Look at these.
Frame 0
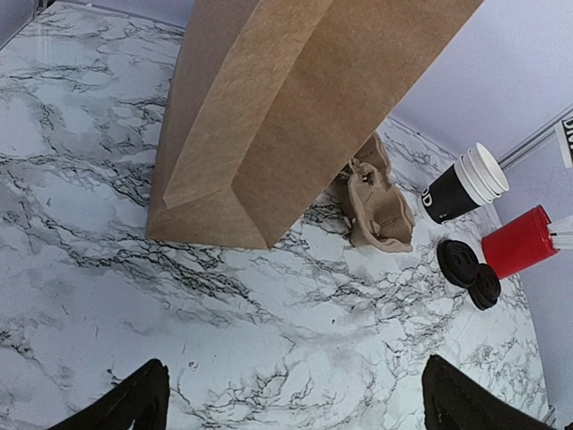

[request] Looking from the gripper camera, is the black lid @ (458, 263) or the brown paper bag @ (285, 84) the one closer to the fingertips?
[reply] The brown paper bag.
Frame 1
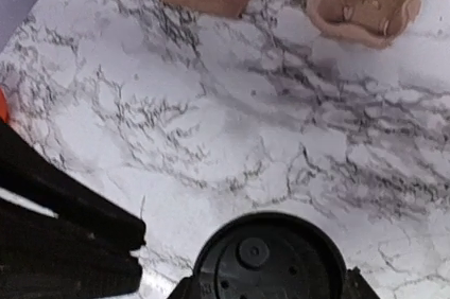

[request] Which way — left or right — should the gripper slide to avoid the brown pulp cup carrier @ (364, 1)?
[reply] Left.
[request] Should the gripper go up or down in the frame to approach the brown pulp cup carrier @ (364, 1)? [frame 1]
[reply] Up.
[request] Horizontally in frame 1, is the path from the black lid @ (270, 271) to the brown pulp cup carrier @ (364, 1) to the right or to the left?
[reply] Right.
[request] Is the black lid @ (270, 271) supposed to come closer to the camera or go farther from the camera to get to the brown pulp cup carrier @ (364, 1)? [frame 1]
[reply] Farther.
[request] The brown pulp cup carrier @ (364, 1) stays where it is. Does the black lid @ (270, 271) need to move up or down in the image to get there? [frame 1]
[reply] Up.
